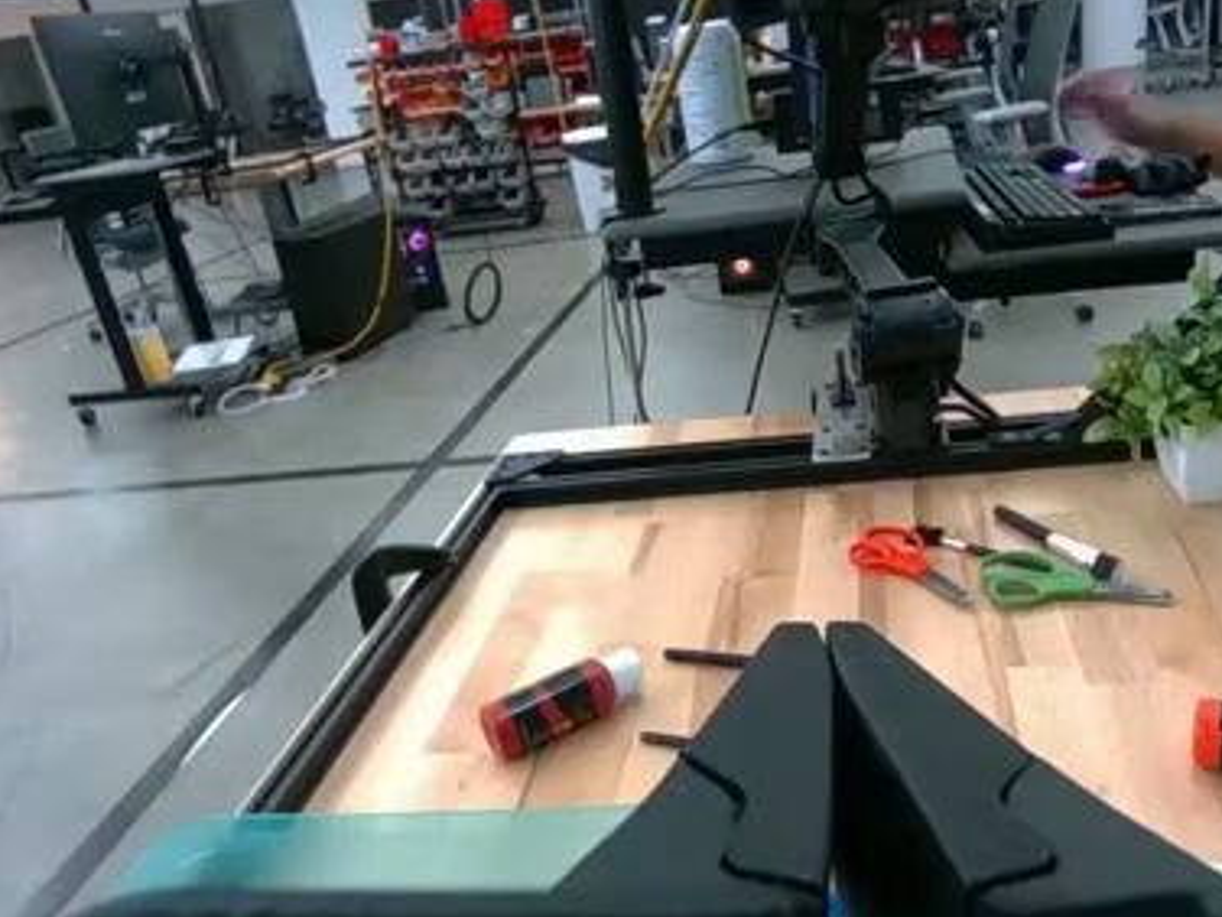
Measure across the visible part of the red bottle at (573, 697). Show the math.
Real size ~ 9.7 cm
Edges: (486, 737), (637, 669)
Size in pixels = sqrt((637 - 486)**2 + (737 - 669)**2) = 166 px
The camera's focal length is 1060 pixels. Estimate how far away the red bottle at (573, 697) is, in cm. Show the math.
Distance from the camera = focal length * real size / size in pixels = 1060 * 9.7 / 166 = 61.9 cm
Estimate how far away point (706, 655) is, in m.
0.679
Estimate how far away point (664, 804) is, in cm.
6.9
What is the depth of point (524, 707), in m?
0.608
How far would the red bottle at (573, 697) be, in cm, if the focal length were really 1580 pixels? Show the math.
Distance from the camera = focal length * real size / size in pixels = 1580 * 9.7 / 166 = 92.3 cm
